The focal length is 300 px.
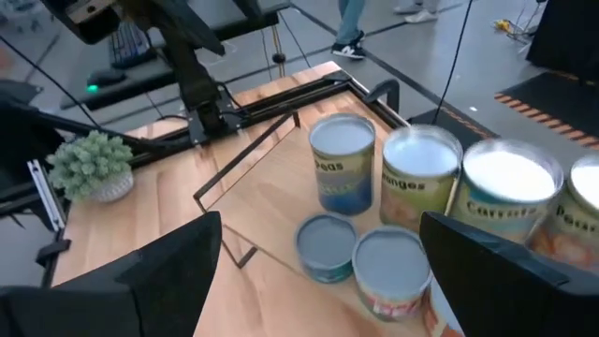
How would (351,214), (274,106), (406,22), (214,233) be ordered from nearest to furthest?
(214,233) < (351,214) < (274,106) < (406,22)

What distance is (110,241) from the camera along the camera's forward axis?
578 mm

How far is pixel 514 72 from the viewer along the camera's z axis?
2.169 metres

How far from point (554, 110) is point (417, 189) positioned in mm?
2161

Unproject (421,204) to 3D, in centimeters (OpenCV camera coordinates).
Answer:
(11.3, 3.1, 27.5)

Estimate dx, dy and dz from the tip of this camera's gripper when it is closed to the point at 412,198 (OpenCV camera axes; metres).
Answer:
(0.093, 0.008, 0.164)

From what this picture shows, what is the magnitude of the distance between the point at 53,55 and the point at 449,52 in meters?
4.095

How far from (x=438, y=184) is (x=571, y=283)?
20.7cm

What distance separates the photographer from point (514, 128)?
177.6 cm

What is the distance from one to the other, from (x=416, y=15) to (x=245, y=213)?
3.485 meters

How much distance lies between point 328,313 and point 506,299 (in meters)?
0.388

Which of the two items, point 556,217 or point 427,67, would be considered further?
point 427,67

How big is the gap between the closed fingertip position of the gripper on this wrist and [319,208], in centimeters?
26.1

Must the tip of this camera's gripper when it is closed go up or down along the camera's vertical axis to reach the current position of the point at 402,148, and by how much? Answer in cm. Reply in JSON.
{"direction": "up", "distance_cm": 3.9}

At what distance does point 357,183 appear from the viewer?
1.028ft

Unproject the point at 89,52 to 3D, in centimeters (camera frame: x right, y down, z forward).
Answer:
(-79.1, -44.6, 114.4)

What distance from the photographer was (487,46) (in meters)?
2.496

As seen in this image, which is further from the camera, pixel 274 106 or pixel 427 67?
pixel 427 67

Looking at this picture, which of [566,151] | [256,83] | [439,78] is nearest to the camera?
[566,151]

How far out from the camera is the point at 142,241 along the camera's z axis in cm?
56.6

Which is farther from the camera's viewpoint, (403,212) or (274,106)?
(274,106)

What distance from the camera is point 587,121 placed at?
5.617 ft

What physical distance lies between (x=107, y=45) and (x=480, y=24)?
305.4 cm

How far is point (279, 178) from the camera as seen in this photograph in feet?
1.364

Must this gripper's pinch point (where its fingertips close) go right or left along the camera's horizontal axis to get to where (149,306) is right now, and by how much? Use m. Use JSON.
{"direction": "left", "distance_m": 0.041}

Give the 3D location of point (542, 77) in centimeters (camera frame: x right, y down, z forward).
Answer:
(168.5, -63.8, 206.1)

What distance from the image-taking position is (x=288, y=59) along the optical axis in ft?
9.548
